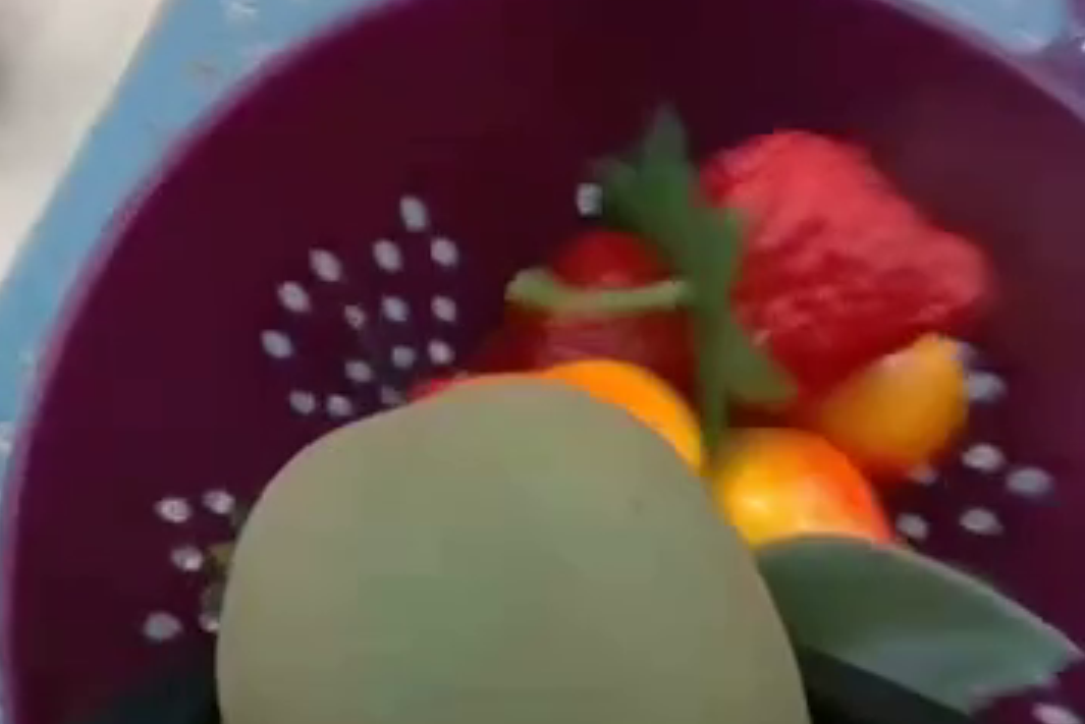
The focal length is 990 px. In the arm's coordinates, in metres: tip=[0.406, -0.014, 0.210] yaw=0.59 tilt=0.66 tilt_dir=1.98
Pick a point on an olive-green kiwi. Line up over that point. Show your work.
Olive-green kiwi: pixel (499, 673)
Going straight down, the gripper lands at: (507, 672)
Offset right in the image ≈ -0.008 m
Offset up in the image ≈ -0.004 m
Image right, in the arm's axes = (cos(yaw), sin(yaw)) = (cos(0.59), sin(0.59)) = (0.831, 0.556)
Image up, in the arm's axes = (-sin(yaw), cos(yaw)) = (-0.556, 0.831)
Move = offset right × image right + offset up × image up = -0.008 × (0.831, 0.556) + (-0.004) × (-0.556, 0.831) = (-0.004, -0.008) m
New position = tip + move = (0.406, -0.014) + (-0.004, -0.008) = (0.402, -0.022) m
Length of the move = √((-0.004)² + (-0.008)²) = 0.009 m
Lined up already (within 0.02 m)? 0.009 < 0.02, so yes
